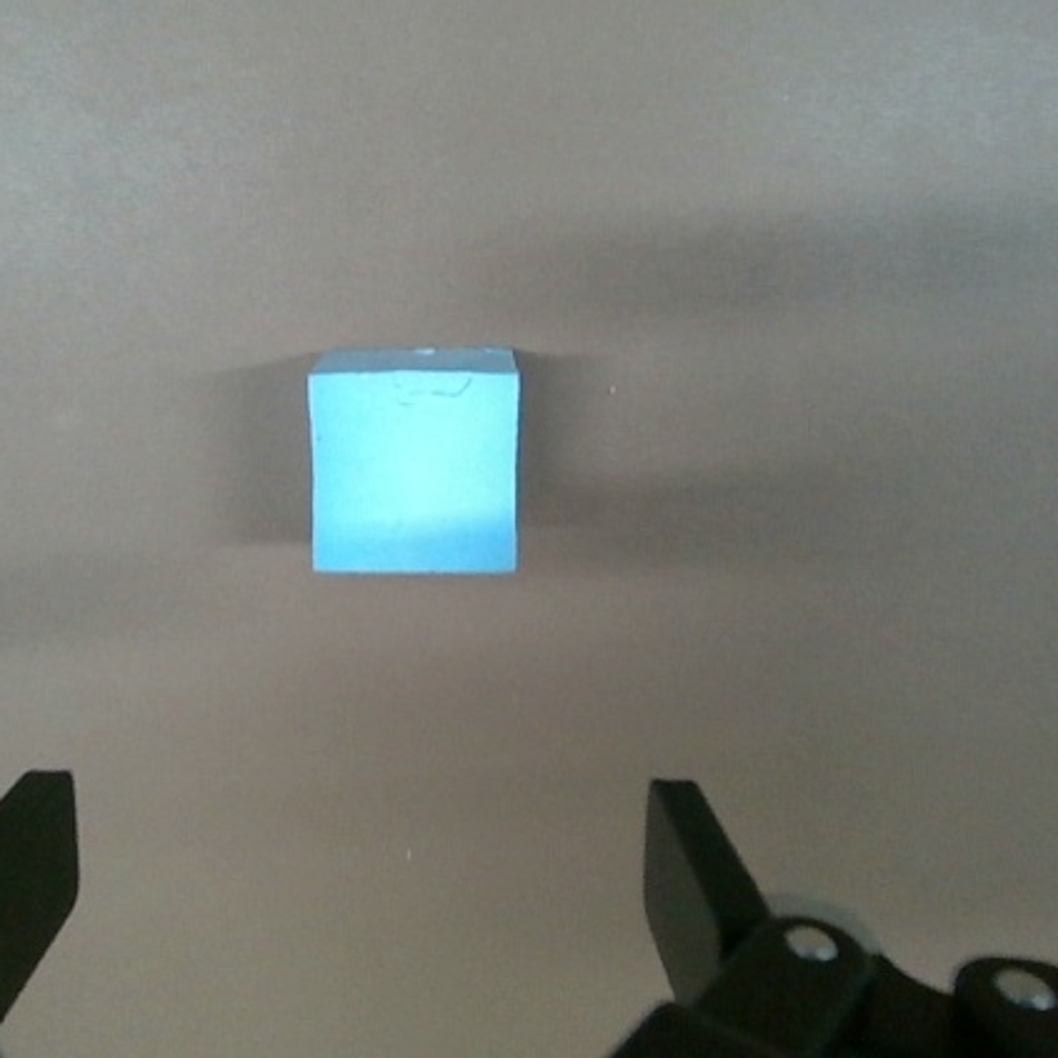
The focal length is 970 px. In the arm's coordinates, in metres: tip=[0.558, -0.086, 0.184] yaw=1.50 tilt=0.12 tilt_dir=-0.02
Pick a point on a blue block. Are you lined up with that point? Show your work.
Blue block: at (411, 426)
Going straight down, the gripper lands at: (390, 534)
Error right in the picture ≈ 0.009 m
Error up in the picture ≈ 0.050 m
Picture right, in the arm's axes = (cos(yaw), sin(yaw)) = (cos(1.50), sin(1.50)) = (0.071, 0.997)
Picture up, in the arm's axes = (-sin(yaw), cos(yaw)) = (-0.997, 0.071)
Move = error right * picture right + error up * picture up = 0.009 * (0.071, 0.997) + 0.050 * (-0.997, 0.071) = (-0.049, 0.013) m
Goal = tip + move = (0.558, -0.086) + (-0.049, 0.013) = (0.509, -0.073) m
Distance to move = sqrt((-0.049)^2 + 0.013^2) = 0.051 m
Lined up (within 0.02 m)? 0.051 >= 0.02, so no
